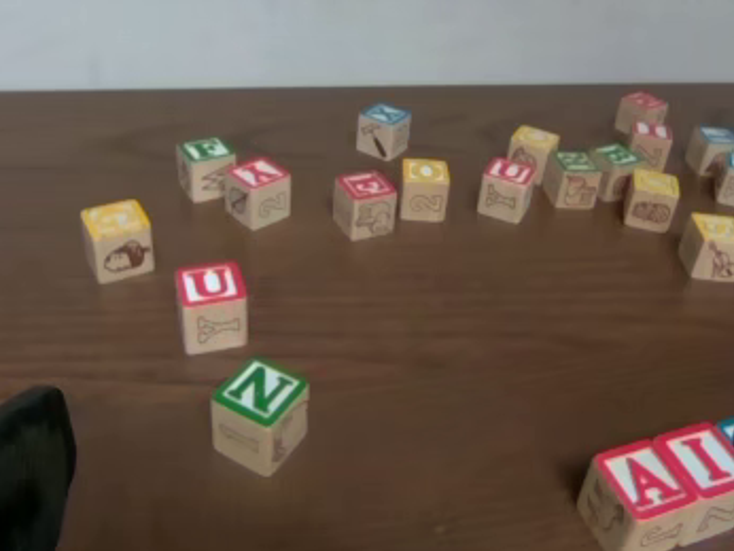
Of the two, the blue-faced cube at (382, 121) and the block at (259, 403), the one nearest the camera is the block.
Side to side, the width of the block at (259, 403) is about 4.1 centimetres.
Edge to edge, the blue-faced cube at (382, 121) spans 3.8 centimetres.
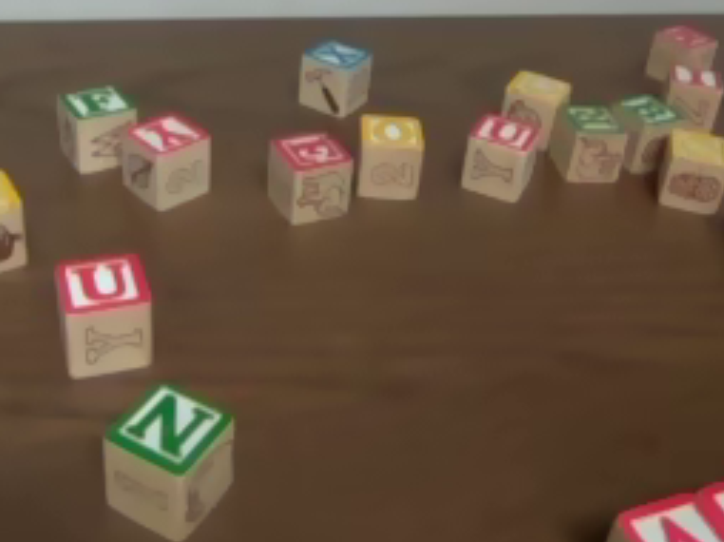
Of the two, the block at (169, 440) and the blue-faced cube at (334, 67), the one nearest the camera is the block.
